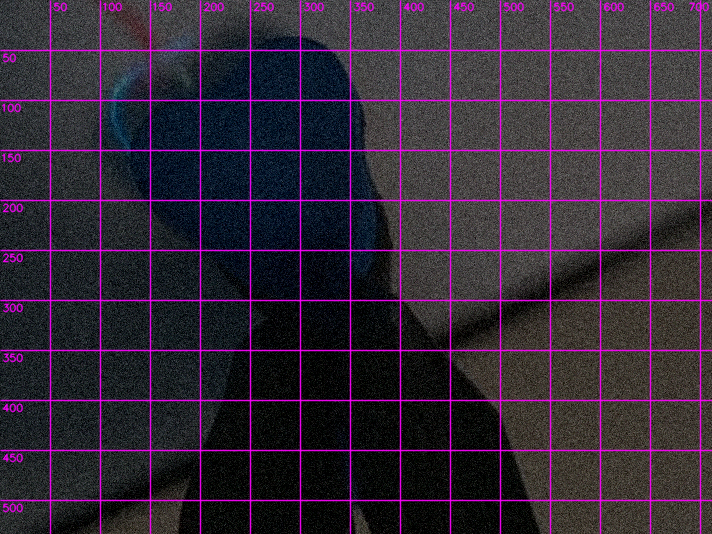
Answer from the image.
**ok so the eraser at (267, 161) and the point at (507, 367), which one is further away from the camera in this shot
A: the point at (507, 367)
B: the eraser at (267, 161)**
A

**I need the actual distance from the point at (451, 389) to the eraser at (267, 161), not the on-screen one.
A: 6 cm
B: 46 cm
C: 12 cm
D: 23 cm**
A

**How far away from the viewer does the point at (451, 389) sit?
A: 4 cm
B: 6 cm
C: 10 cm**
C

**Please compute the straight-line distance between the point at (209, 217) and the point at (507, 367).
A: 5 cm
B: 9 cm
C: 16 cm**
B

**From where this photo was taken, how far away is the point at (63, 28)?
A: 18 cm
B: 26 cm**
A

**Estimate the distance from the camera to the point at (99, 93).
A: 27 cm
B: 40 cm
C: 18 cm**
C

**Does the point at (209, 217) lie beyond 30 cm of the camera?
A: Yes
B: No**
B

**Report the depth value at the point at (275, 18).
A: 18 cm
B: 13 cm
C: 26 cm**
A

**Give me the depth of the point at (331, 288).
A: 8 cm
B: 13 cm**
B

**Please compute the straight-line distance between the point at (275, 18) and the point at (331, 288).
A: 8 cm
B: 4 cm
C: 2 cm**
A

